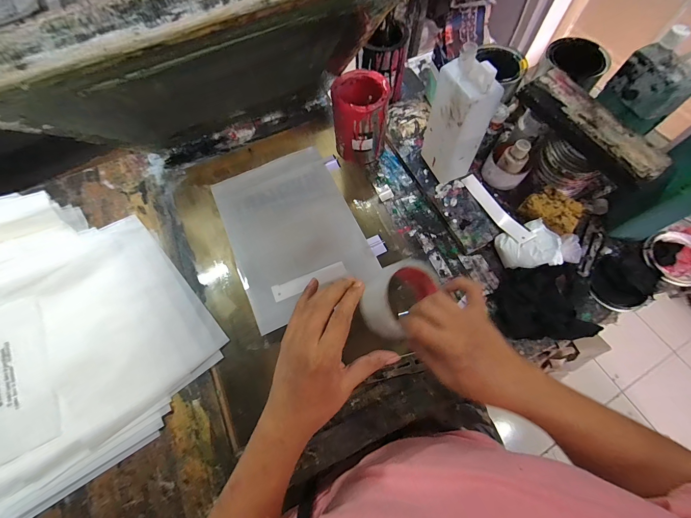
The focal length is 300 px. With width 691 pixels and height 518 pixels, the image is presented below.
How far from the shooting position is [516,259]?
546mm

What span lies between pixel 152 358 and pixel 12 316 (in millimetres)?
260

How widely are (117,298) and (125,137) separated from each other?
0.955ft

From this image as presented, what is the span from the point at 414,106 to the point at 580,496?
720 mm

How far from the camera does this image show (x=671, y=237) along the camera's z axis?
562 millimetres

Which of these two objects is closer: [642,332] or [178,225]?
[178,225]

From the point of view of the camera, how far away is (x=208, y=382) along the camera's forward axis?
0.510m

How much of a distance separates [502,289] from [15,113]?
651 mm

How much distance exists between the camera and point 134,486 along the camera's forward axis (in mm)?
452

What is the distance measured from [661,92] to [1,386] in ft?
3.687

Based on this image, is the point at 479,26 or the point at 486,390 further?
the point at 479,26

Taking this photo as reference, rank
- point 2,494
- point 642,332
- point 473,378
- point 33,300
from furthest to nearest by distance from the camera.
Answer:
point 642,332 → point 33,300 → point 2,494 → point 473,378

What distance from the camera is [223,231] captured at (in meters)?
0.627

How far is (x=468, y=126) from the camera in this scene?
0.501 m

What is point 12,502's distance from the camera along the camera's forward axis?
1.434 feet

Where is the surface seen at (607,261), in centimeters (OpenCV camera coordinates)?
(48.1, 0.5, 55.7)

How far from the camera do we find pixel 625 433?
0.325 metres

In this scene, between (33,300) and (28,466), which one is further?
(33,300)

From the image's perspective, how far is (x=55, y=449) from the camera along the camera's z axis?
1.511ft

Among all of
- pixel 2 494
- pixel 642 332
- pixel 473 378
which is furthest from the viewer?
pixel 642 332

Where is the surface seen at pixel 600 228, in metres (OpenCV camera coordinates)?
(0.488, -0.058, 0.580)

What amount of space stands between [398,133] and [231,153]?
38.8 centimetres

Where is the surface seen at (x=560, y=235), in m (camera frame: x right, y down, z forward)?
(0.377, -0.041, 0.532)
